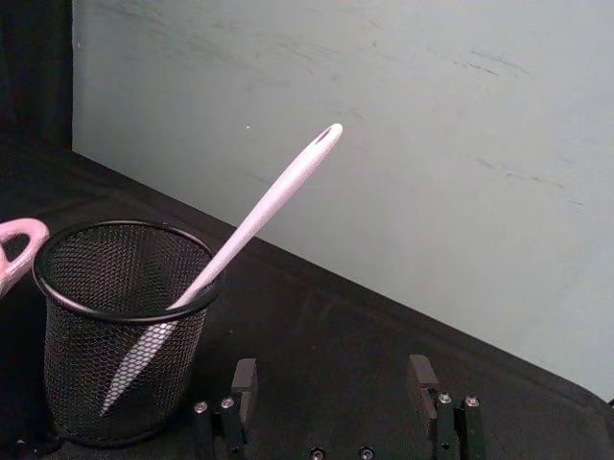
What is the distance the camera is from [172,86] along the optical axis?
75.5 centimetres

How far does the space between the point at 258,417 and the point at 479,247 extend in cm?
56.0

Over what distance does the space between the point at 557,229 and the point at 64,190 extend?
73.4 centimetres

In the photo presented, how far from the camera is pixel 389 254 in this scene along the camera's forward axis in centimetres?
74.5

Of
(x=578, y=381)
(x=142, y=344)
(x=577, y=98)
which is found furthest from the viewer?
(x=578, y=381)

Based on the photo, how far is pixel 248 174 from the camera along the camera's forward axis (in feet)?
2.536

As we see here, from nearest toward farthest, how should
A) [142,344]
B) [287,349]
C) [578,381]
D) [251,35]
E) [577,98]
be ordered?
[142,344], [287,349], [577,98], [251,35], [578,381]

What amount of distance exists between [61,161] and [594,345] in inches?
36.07

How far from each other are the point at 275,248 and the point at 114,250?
222 mm

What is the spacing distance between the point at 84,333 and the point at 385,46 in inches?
24.10

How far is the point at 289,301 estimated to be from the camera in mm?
369

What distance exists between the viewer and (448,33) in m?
0.585

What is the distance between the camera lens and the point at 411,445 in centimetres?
27.6

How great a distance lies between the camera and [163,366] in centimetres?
20.0

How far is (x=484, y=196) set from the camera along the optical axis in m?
0.656

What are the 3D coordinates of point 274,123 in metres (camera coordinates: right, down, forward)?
(-0.060, -0.205, 0.718)

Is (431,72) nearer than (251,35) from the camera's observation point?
Yes

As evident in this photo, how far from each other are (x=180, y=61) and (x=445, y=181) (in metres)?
0.551

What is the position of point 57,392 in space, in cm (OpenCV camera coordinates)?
(-13.5, 8.8, 20.3)

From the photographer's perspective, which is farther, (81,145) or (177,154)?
(81,145)

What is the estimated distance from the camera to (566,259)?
654 mm

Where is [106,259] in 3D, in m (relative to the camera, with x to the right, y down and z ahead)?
(-0.120, 0.017, 0.225)

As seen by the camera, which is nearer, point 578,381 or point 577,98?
point 577,98
